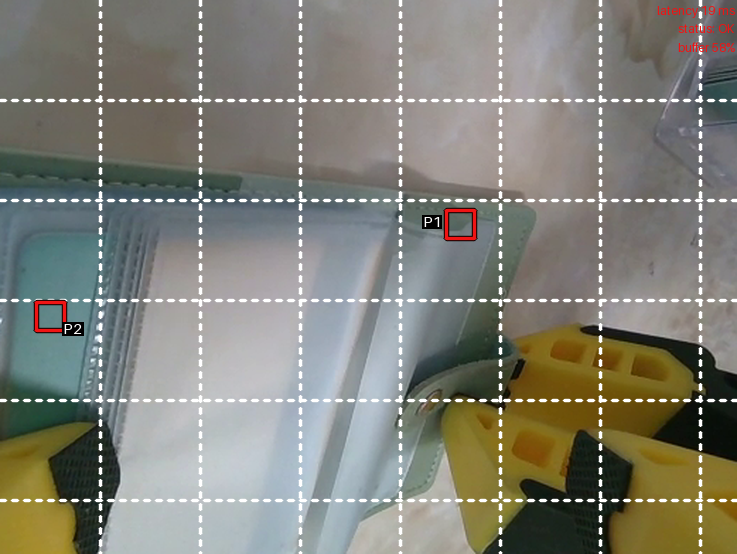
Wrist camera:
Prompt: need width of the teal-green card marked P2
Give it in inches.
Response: 0.4

